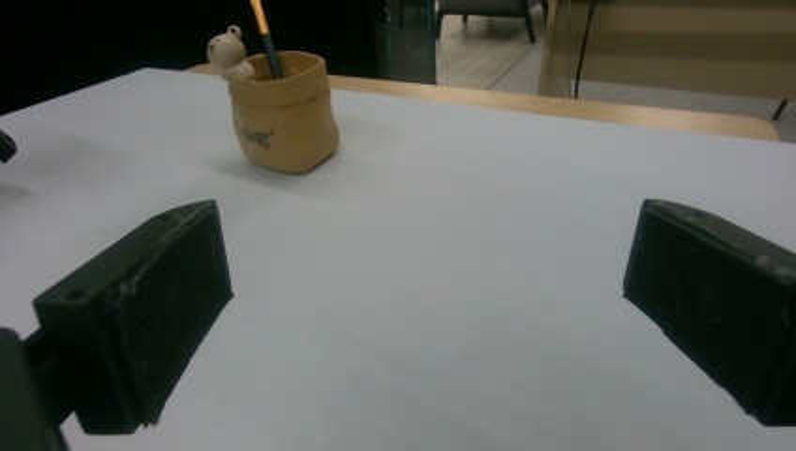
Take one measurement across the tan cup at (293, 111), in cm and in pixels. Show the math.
Actual span ≈ 7.8 cm
Opposite edges: (233, 123), (329, 104)
Span in the image = sqrt((329 - 233)^2 + (123 - 104)^2) = 98 px
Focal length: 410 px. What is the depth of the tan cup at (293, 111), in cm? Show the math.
Distance from the camera = focal length * actual span / span in the image = 410 * 7.8 / 98 = 32.6 cm
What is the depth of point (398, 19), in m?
1.69
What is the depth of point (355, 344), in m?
0.20
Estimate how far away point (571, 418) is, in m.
0.16
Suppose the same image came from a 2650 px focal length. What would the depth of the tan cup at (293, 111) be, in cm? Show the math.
Distance from the camera = focal length * actual span / span in the image = 2650 * 7.8 / 98 = 210.9 cm
